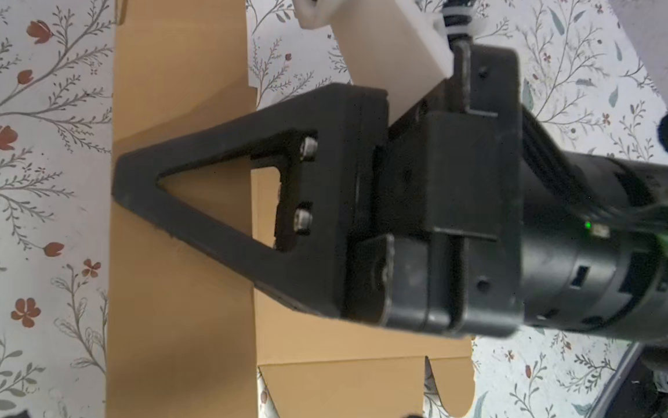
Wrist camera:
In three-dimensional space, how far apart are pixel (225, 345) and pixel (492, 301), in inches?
about 3.1 inches

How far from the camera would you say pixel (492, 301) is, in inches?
about 4.1 inches

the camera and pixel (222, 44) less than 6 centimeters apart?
no

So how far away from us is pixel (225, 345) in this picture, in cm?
about 12.7 centimeters

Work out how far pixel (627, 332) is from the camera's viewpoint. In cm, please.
about 14.4 centimeters

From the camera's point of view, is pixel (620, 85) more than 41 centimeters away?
yes

